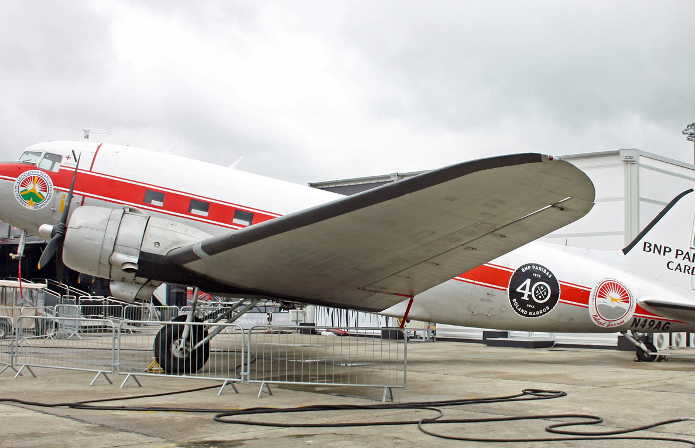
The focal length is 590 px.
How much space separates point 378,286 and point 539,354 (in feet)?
26.6

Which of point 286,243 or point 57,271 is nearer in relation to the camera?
point 286,243

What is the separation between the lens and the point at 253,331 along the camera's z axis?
1079 cm

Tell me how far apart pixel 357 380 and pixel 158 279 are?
3.22 metres

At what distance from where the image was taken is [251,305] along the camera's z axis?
29.9 feet

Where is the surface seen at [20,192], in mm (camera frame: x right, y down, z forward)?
(-5257, -510, 9832)

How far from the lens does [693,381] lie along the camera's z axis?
8977 millimetres

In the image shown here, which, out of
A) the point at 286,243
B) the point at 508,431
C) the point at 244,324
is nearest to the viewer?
the point at 508,431

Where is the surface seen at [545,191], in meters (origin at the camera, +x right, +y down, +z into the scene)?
(1.82, -0.30, 5.32)

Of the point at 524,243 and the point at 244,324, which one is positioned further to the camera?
the point at 244,324

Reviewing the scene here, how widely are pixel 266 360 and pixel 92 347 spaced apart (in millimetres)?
3095

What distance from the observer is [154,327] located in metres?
9.46

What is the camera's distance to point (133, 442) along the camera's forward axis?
4669 mm

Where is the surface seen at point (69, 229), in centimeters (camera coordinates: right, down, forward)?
(-400, 8, 877)

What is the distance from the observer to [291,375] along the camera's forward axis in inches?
369

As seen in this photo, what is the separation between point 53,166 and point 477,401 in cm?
757

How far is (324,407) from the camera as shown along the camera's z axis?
619 centimetres

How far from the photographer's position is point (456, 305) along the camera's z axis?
35.2ft

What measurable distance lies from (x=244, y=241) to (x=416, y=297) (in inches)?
174

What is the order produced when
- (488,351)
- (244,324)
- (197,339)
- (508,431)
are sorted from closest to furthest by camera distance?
(508,431) < (197,339) < (488,351) < (244,324)

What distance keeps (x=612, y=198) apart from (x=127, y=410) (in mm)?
14427

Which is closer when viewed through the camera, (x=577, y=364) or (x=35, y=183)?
(x=35, y=183)

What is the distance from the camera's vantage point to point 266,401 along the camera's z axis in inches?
273
